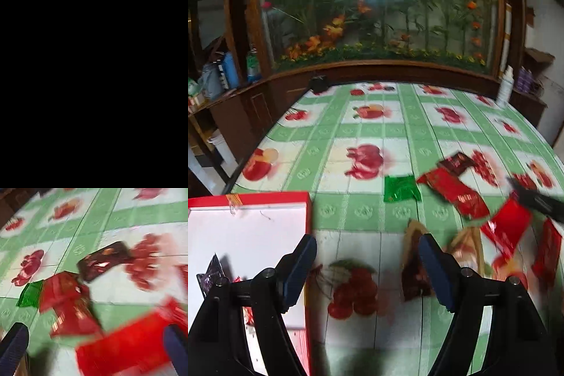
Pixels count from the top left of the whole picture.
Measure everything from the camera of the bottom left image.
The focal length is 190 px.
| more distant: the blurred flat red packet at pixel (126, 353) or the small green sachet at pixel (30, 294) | the small green sachet |
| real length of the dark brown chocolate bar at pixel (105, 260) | 7.4 centimeters |
